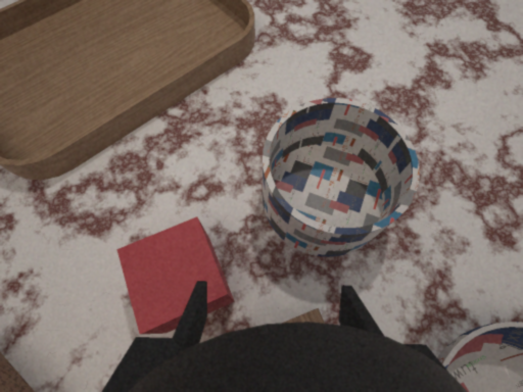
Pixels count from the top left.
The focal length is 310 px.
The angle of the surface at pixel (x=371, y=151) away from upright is 0°.
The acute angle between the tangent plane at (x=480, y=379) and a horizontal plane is 0°.
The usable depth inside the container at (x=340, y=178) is 5.8 cm.
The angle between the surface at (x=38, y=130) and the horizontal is 0°.
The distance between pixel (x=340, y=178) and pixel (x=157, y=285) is 17.2 cm.
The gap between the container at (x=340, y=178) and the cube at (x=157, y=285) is 5.1 cm.
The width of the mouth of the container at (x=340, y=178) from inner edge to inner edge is 9.9 cm.
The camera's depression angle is 67°.
